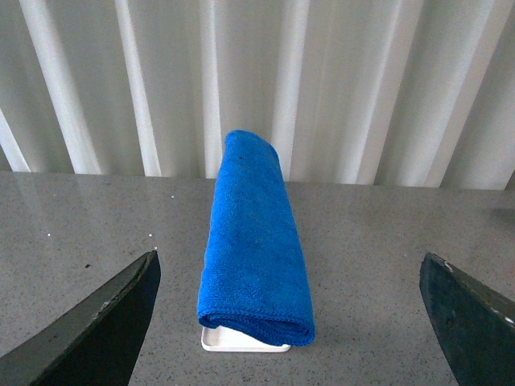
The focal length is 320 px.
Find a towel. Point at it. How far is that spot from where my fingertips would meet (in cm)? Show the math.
Where the fingertips would meet: at (285, 265), depth ≈ 10.2 cm
Towel: at (253, 242), depth ≈ 33.0 cm
Forward = object depth - fingertip depth = 33.0 - 10.2 = 22.8 cm
Right of the fingertips ≈ -1.3 cm
Down from the fingertips ≈ 2.4 cm
Total distance = √(forward² + right² + down²) = √(22.8² + (-1.3)² + 2.4²) = 23.0 cm
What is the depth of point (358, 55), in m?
0.609
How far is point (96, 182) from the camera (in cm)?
70.0
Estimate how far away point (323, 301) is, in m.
0.444
